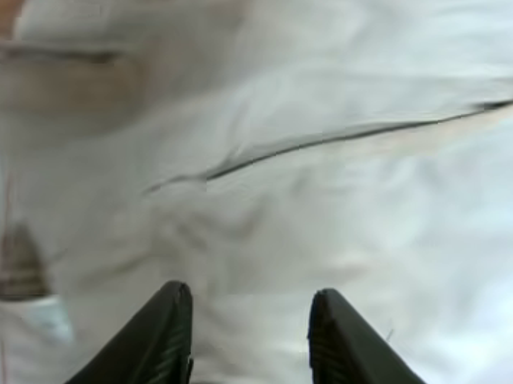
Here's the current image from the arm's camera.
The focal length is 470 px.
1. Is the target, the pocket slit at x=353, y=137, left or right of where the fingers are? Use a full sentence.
From the hand's current position, the pocket slit at x=353, y=137 is to the right.
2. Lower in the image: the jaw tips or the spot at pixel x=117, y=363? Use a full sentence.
The spot at pixel x=117, y=363 is lower in the image.
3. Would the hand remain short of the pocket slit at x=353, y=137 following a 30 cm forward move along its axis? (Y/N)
N
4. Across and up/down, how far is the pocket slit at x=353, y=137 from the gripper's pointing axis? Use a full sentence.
Aligning the claw with the pocket slit at x=353, y=137 in gripper coordinates takes 4.8 cm right and 2.7 cm down.
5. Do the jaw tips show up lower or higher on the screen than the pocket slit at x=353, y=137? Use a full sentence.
The jaw tips are lower in the frame.
